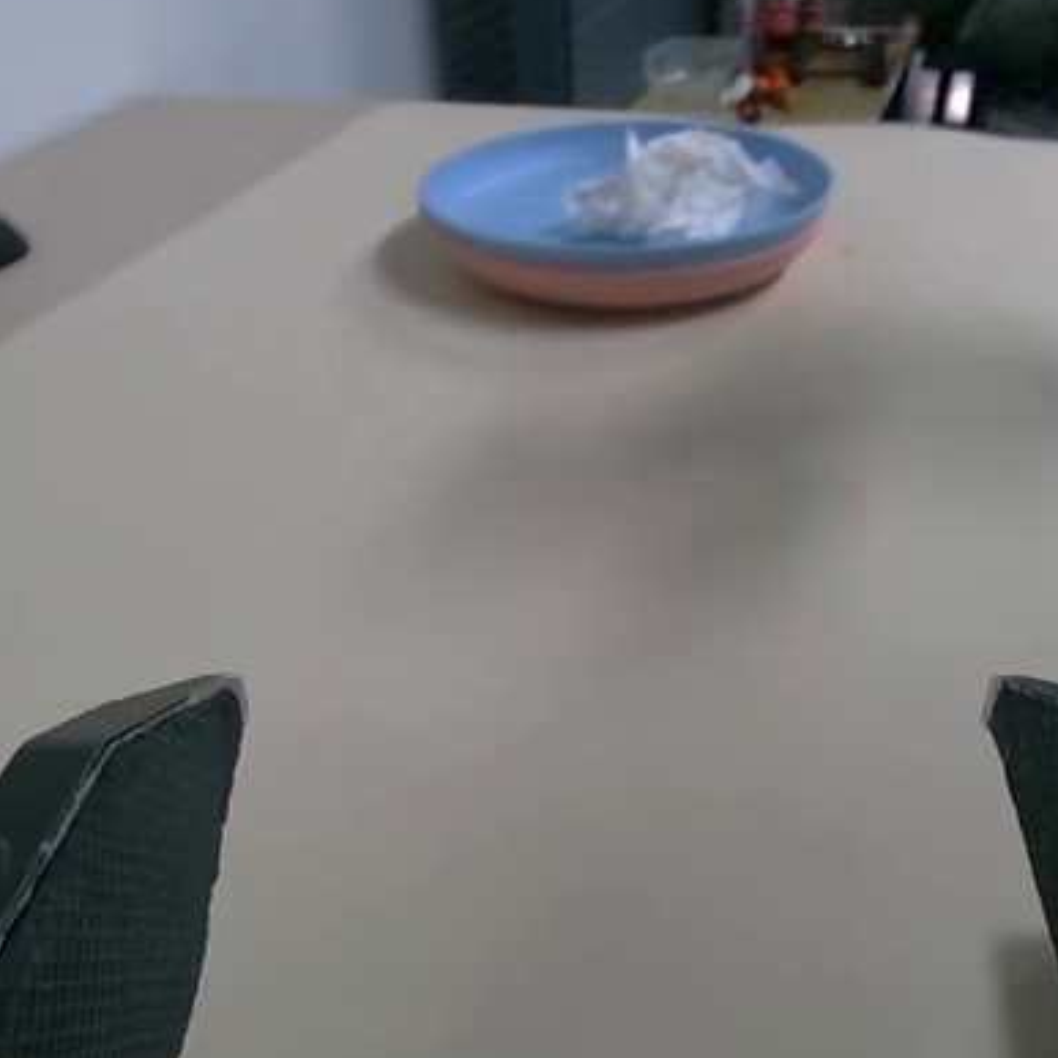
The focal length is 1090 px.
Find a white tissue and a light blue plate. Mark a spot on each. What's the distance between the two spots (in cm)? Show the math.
White tissue: pixel (690, 187), depth ~ 49.0 cm
Light blue plate: pixel (496, 195), depth ~ 53.7 cm
Difference across the image ~ 9.0 cm
Depth difference = 53.7 - 49.0 = 4.7 cm
Total distance = sqrt(difference across the image**2 + depth difference**2) = sqrt(9.0**2 + 4.7**2) = 10.2 cm
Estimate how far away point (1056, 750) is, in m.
0.090
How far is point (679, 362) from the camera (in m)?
0.422
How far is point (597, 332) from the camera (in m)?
0.445
